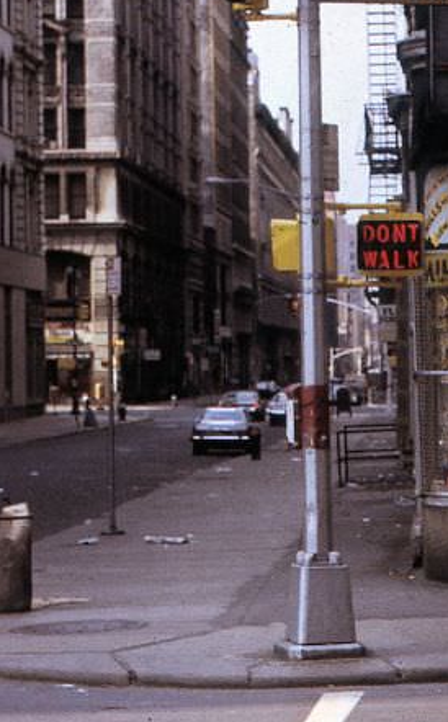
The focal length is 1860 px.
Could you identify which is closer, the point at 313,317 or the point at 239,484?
the point at 313,317

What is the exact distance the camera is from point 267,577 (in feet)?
63.9

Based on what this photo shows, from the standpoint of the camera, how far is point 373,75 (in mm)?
40766

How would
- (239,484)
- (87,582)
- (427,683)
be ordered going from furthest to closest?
(239,484) > (87,582) > (427,683)

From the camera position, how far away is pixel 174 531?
25.8m

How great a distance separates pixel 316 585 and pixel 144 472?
28885 millimetres

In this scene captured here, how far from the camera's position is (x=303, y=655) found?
44.4 ft

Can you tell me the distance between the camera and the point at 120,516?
28450 mm

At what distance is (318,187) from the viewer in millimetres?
13789

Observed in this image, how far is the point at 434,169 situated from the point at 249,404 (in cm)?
5211

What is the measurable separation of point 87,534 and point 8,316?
5485 centimetres

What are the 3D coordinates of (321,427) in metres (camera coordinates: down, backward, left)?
(0.49, -13.64, -0.71)

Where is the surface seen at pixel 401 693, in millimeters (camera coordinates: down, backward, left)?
(2218, -12329, -1183)

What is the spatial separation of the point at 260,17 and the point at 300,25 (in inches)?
12.9

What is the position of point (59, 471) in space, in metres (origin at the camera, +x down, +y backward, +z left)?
(2.50, -42.23, 3.72)

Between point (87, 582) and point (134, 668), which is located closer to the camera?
point (134, 668)

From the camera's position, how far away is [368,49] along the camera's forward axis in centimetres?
3740

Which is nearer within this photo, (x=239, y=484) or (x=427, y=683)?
(x=427, y=683)

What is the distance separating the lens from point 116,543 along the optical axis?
23772mm

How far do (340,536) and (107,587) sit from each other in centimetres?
578

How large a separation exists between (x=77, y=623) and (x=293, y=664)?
9.76ft

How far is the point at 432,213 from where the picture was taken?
57.6 ft

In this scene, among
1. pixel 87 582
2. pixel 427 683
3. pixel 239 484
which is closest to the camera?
pixel 427 683
